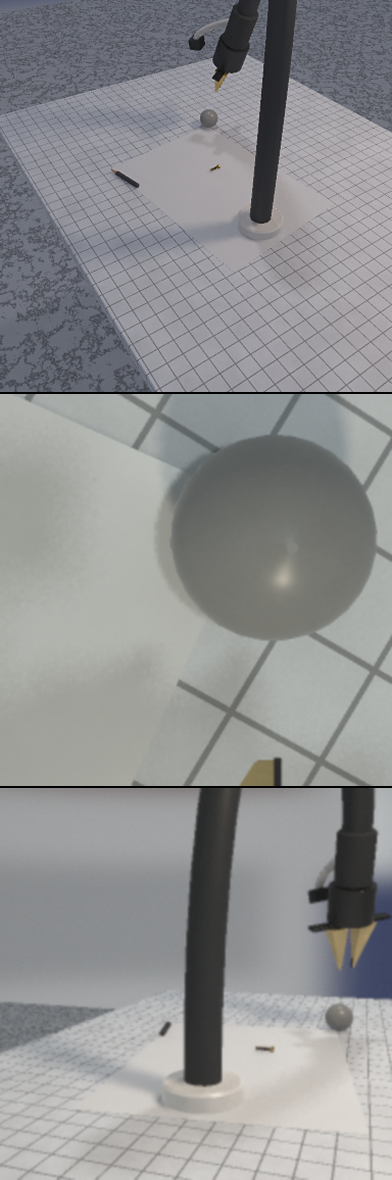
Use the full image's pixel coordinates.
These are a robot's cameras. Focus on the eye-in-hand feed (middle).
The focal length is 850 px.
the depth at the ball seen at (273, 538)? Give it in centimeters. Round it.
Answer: 17 centimeters.
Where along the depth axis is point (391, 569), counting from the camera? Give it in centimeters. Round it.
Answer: 22 centimeters.
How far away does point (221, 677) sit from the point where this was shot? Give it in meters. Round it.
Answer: 0.23 meters.
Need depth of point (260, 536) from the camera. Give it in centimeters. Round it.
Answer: 17 centimeters.
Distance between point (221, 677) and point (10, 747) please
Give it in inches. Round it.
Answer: 2 inches.
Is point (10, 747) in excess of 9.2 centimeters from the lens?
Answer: Yes.
